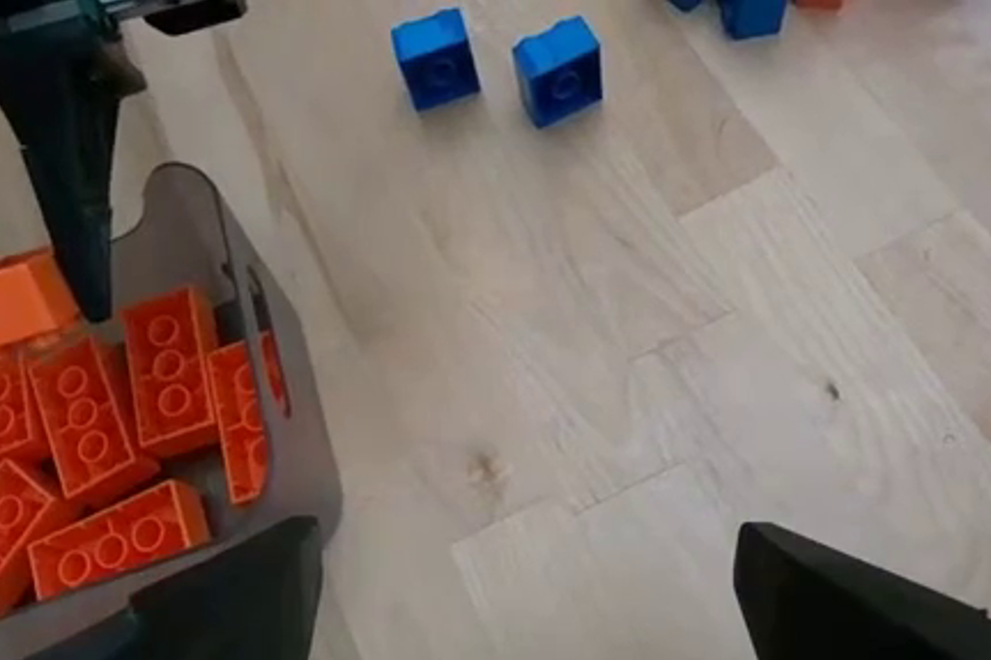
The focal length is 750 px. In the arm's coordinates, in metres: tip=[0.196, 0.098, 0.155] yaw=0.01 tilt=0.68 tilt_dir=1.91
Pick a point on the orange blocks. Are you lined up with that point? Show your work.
Orange blocks: at (74, 458)
Going straight down, the gripper lands at: (621, 596)
Error right in the picture ≈ -0.208 m
Error up in the picture ≈ 0.054 m
Picture right, in the arm's axes = (cos(yaw), sin(yaw)) = (cos(0.01), sin(0.01)) = (1.000, 0.010)
Picture up, in the arm's axes = (-sin(yaw), cos(yaw)) = (-0.010, 1.000)
Move = error right × picture right + error up × picture up = -0.208 × (1.000, 0.010) + 0.054 × (-0.010, 1.000) = (-0.209, 0.052) m
Goal = tip + move = (0.196, 0.098) + (-0.209, 0.052) = (-0.013, 0.150) m
Length of the move = √((-0.209)² + 0.052²) = 0.215 m
Lined up (within 0.02 m)? 0.215 ≥ 0.02, so no
